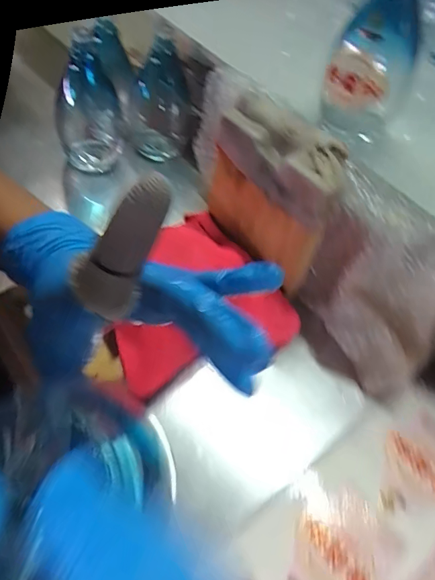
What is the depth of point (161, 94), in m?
0.518
